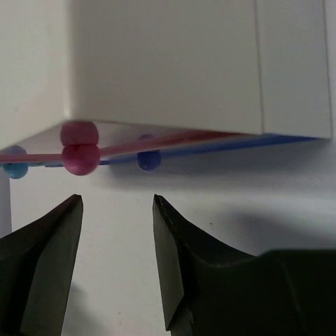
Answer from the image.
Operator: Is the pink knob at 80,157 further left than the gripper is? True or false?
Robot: True
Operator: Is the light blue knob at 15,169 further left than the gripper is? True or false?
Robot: True
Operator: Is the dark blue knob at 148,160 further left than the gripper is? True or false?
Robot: False
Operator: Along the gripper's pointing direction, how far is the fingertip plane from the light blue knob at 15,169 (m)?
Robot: 0.059
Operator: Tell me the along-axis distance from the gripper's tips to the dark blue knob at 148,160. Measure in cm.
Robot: 5.8
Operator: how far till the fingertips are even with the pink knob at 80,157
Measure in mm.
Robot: 5
